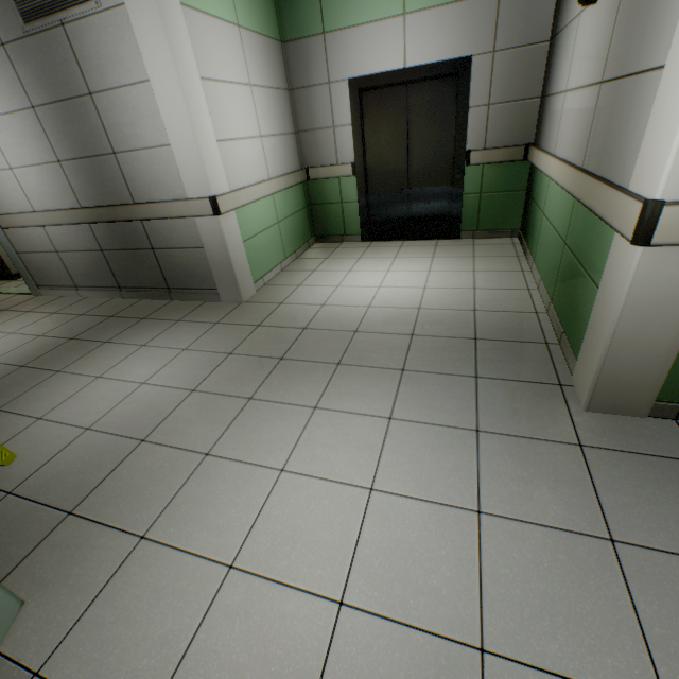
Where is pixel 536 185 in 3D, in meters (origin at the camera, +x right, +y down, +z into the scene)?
(2.22, -1.74, 3.83)

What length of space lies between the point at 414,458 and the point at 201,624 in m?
1.16

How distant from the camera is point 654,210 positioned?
4.52ft

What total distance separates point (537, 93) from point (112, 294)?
5786 millimetres

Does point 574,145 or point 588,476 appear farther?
point 574,145

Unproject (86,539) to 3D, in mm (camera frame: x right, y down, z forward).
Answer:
(-1227, 970, 1646)

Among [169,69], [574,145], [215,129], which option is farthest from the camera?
[215,129]

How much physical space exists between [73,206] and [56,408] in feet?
8.72

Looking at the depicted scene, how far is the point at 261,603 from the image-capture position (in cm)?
133

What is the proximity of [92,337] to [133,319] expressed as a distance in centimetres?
43

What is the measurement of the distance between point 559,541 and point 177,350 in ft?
10.0

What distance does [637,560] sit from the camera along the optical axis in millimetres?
1309

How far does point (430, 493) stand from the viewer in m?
1.64

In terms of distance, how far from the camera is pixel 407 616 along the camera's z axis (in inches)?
48.9

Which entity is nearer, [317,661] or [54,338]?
[317,661]

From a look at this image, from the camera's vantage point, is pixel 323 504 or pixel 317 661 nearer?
pixel 317 661

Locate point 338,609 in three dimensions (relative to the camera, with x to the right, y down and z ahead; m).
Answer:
(0.00, 1.02, 1.29)

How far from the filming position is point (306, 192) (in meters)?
5.31

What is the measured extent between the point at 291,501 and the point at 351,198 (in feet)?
15.1

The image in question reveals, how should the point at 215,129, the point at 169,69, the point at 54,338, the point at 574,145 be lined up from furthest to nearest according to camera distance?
1. the point at 54,338
2. the point at 215,129
3. the point at 169,69
4. the point at 574,145

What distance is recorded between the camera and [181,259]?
12.7ft

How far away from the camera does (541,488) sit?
1600 millimetres

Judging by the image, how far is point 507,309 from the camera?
10.1ft
